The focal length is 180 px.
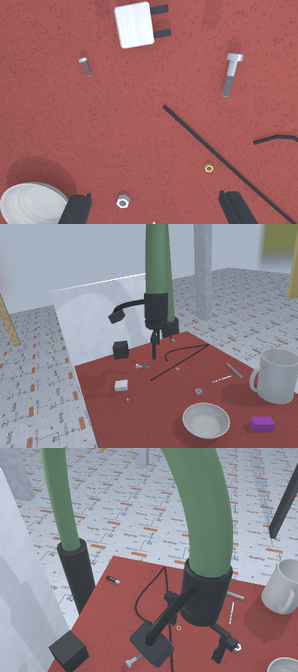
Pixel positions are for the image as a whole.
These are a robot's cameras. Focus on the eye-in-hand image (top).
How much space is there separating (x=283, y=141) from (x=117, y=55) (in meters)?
0.225

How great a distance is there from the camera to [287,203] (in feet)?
0.838

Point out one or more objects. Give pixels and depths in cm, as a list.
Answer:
- plug (138, 24): 17.8 cm
- bolt (231, 72): 19.2 cm
- nut (208, 169): 24.2 cm
- bowl (32, 204): 27.7 cm

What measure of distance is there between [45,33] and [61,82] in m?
0.054

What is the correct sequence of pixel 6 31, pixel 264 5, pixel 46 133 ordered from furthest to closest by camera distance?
1. pixel 46 133
2. pixel 6 31
3. pixel 264 5

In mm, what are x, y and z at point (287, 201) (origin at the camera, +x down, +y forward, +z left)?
(125, 254, -193)

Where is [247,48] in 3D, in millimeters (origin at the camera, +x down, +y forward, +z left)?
(-68, 194, -105)

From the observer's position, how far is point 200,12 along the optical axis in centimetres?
18.6

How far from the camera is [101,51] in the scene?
0.668 feet

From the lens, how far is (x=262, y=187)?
249mm

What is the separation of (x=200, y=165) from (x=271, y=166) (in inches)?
3.61

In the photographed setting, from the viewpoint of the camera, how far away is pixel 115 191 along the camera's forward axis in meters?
0.265

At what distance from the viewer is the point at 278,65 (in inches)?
7.79

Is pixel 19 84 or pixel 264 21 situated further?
pixel 19 84

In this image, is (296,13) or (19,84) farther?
(19,84)

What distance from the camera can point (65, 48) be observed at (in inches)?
8.06

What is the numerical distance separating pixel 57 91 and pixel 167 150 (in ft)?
0.514

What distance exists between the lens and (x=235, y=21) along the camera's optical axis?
18.6 cm
